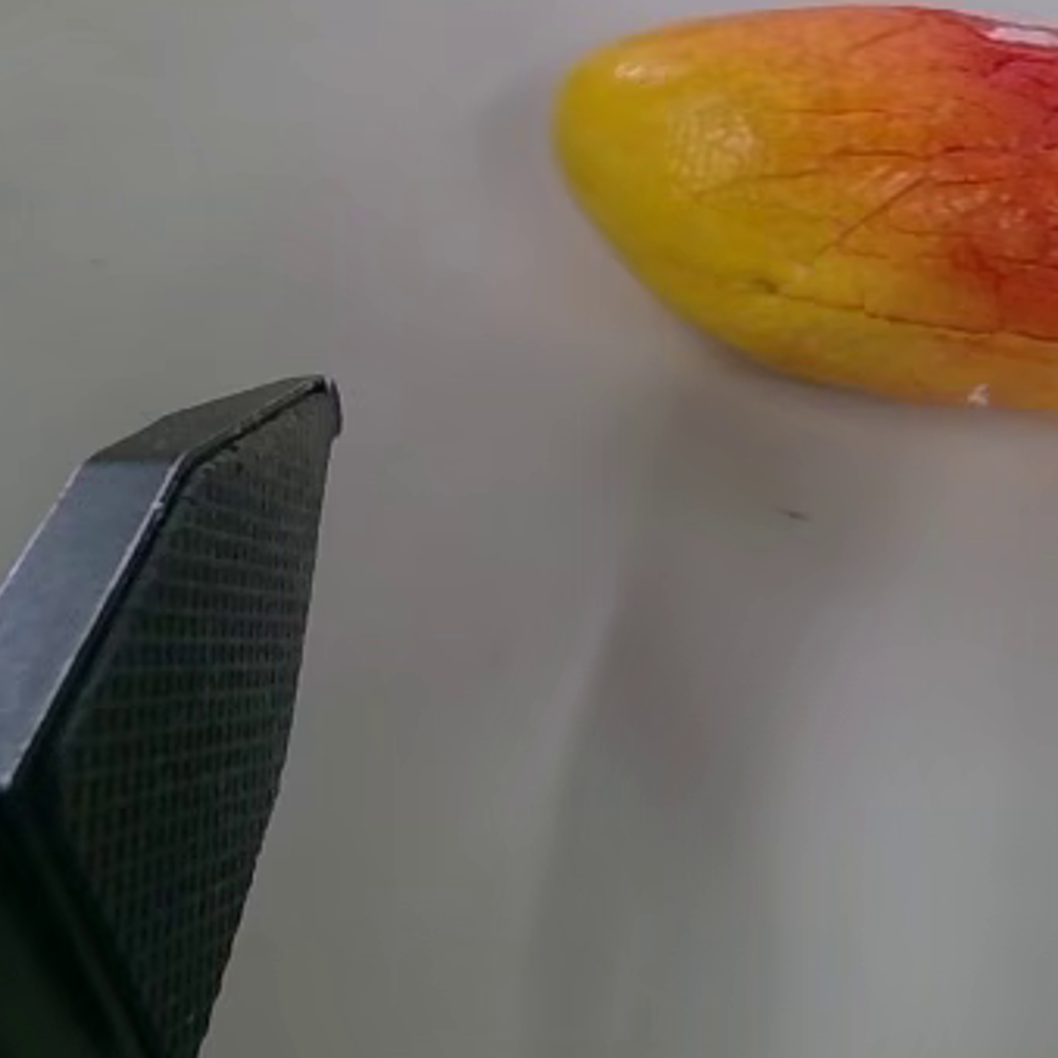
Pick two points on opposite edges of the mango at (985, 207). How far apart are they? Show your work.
Actual size ≈ 4.9 cm
Edge pixels: (961, 403), (1009, 22)
Size in the image = √((1009 − 961)² + (403 − 22)²) = 384 px
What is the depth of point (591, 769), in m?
0.13
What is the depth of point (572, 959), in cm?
12.0
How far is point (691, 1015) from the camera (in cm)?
11.8
